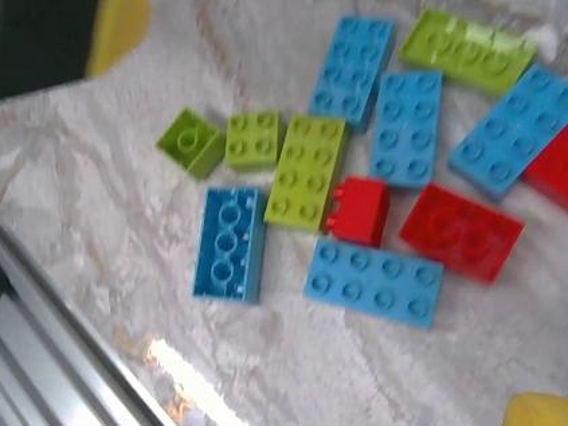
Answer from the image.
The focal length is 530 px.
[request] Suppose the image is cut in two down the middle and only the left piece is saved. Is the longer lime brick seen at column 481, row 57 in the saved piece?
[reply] No.
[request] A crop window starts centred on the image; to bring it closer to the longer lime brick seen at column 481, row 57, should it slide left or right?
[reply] Right.
